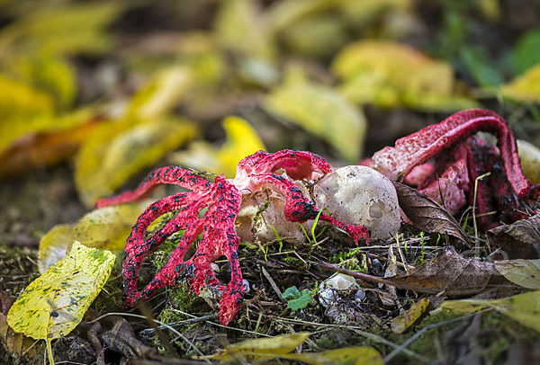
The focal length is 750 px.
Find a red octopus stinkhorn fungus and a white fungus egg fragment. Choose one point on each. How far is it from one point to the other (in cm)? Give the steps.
Red octopus stinkhorn fungus: pixel (216, 220), depth ≈ 31.6 cm
White fungus egg fragment: pixel (360, 200), depth ≈ 33.3 cm
Gap across the image ≈ 6.3 cm
Depth gap = 33.3 - 31.6 = 1.7 cm
Straight-line distance = √(gap across the image² + depth gap²) = √(6.3² + 1.7²) = 6.5 cm
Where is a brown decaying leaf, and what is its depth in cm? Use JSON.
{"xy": [442, 275], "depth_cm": 31.9}
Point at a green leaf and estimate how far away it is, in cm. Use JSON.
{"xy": [91, 232], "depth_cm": 38.3}
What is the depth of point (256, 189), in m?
0.337
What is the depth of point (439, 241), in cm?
34.4
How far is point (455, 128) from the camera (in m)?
0.358
